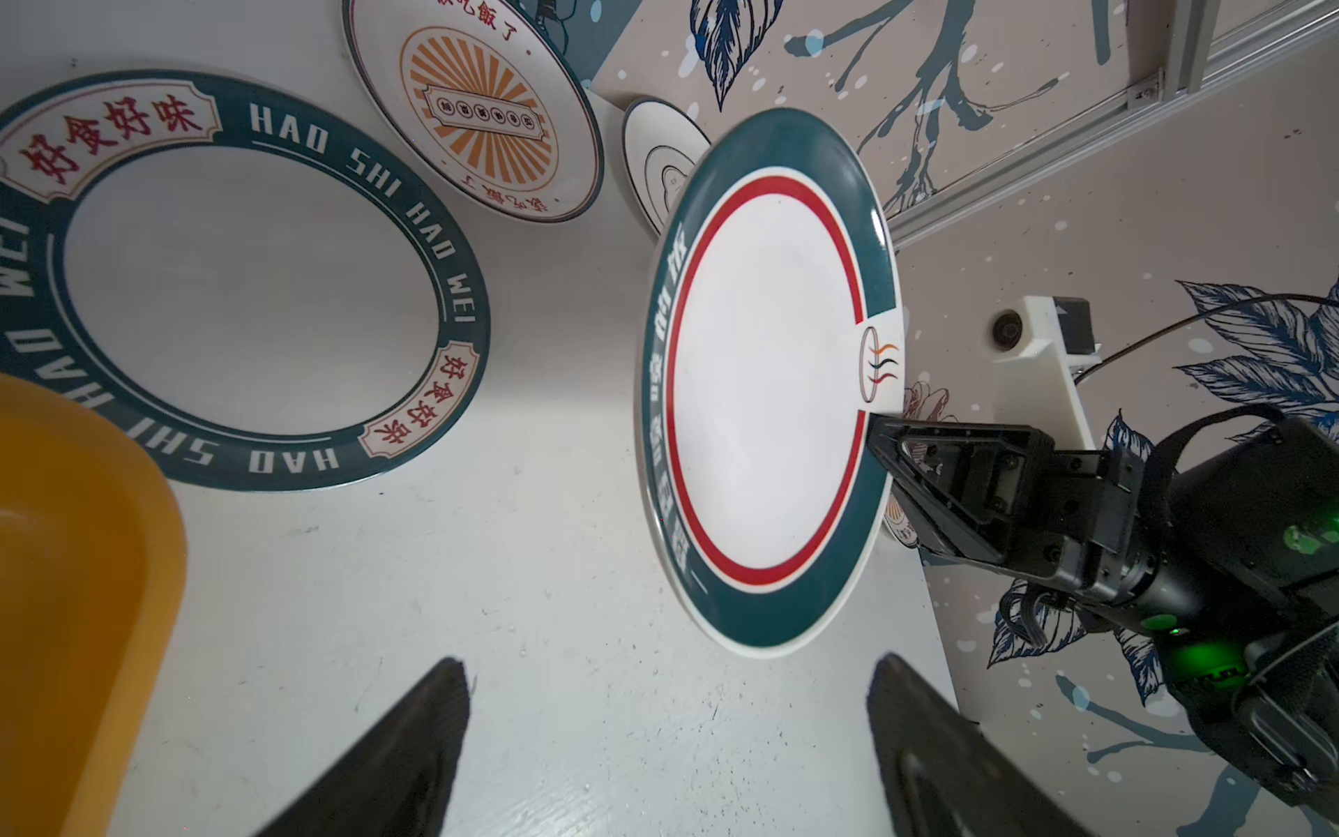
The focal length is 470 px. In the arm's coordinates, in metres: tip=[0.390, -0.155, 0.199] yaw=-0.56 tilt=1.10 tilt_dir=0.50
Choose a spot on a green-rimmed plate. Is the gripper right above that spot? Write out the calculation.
Green-rimmed plate: pixel (769, 370)
Spot straight below the gripper: (380, 658)
Offset right in the image ≈ 0.062 m
Offset up in the image ≈ 0.092 m
Image right, in the arm's axes = (cos(yaw), sin(yaw)) = (cos(-0.56), sin(-0.56)) = (0.847, -0.531)
Image up, in the arm's axes = (-sin(yaw), cos(yaw)) = (0.531, 0.847)
Move = offset right · image right + offset up · image up = 0.062 · (0.847, -0.531) + 0.092 · (0.531, 0.847) = (0.101, 0.045) m
Target = tip + move = (0.390, -0.155) + (0.101, 0.045) = (0.491, -0.110) m
Distance to move = √(0.101² + 0.045²) = 0.111 m
Lined up (within 0.02 m)? 0.111 ≥ 0.02, so no
